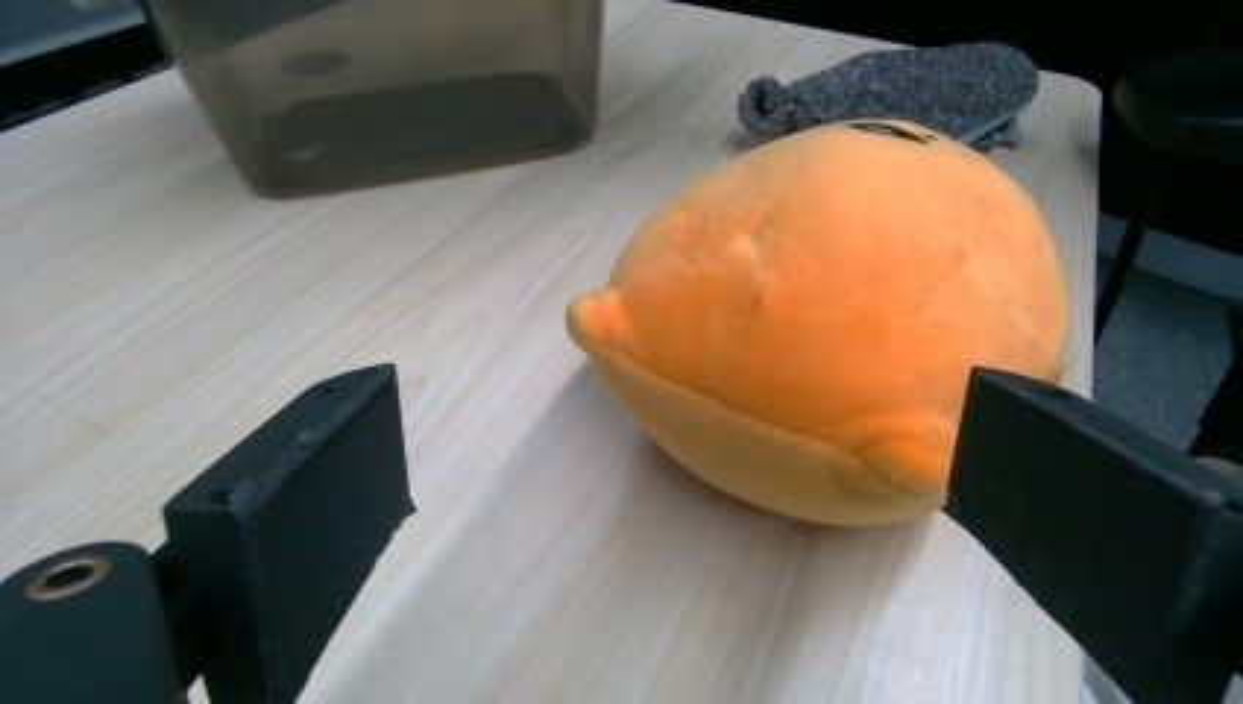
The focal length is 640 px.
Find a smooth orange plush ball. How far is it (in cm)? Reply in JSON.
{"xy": [839, 274], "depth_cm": 15.1}
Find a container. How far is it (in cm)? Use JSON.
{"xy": [356, 95], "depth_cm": 31.0}
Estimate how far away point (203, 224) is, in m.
0.324
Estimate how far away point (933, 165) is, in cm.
16.9
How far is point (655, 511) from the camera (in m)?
0.210
